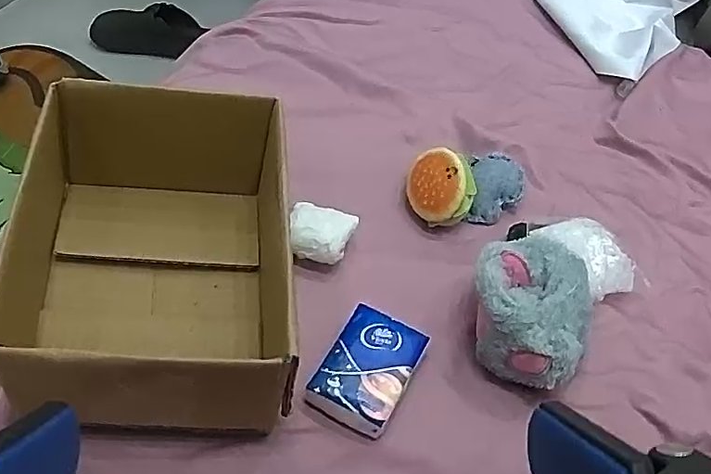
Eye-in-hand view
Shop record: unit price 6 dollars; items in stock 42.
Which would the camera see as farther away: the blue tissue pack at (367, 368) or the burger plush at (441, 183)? burger plush
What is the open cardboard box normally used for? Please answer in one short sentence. It is normally used for storing or transporting items.
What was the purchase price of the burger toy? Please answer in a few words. The photo cannot show that.
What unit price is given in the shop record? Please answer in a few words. 6 dollars
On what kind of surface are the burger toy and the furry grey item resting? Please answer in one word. Fabric
